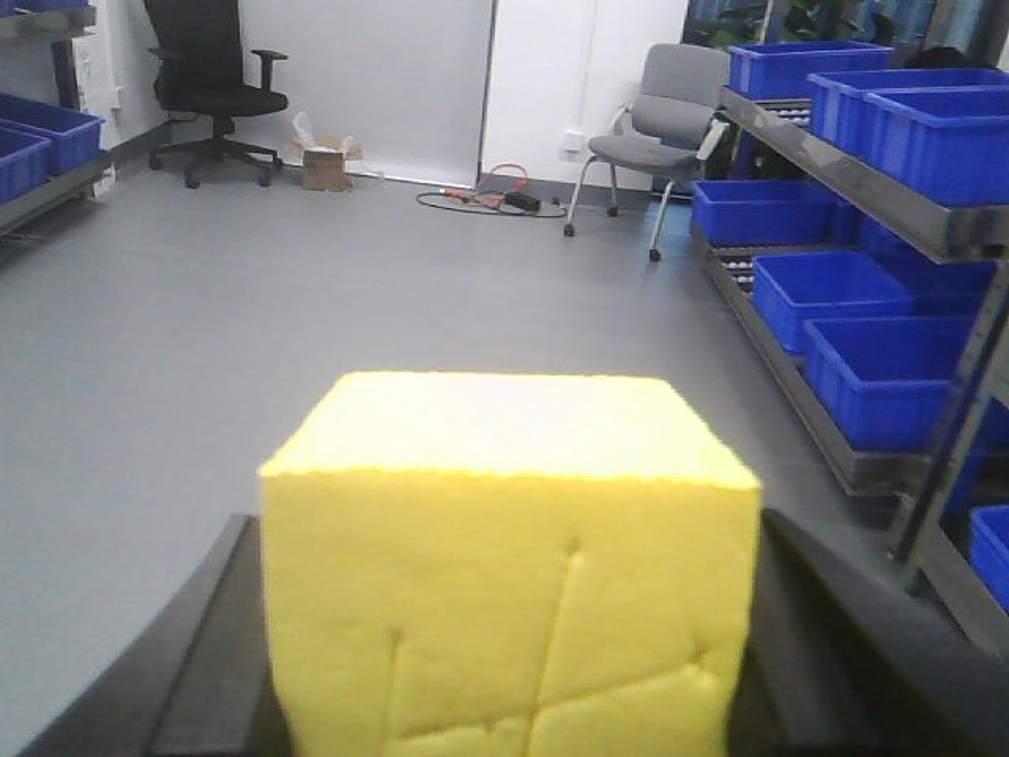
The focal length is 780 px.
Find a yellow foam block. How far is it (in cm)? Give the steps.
Pixel: (505, 570)
Opposite edges: (262, 563), (754, 563)
Size in the image = 754 - 262 = 492 px
Actual size ≈ 5.0 cm
Distance from the camera = focal length · actual size / size in the image = 780 · 5.0 / 492 = 7.9 cm
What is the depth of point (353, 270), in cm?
279.5
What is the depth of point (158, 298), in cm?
242.7
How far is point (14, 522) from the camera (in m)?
1.53
